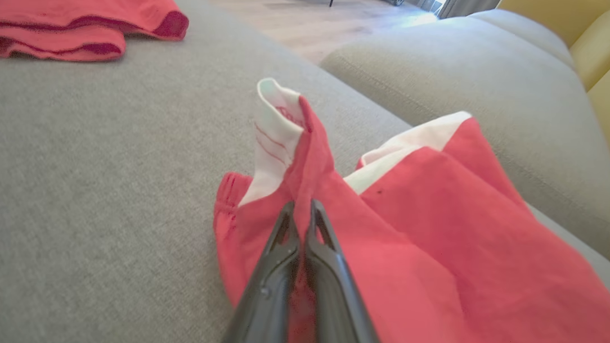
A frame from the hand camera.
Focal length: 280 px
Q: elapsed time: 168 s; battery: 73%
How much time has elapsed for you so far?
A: 168 seconds
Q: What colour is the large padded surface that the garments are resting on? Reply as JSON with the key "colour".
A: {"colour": "grey"}
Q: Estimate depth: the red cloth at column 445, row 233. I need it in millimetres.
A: 121 mm
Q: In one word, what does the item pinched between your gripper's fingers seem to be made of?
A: Fabric
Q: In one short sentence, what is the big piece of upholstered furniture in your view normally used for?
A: It is normally used for sitting or lounging on.
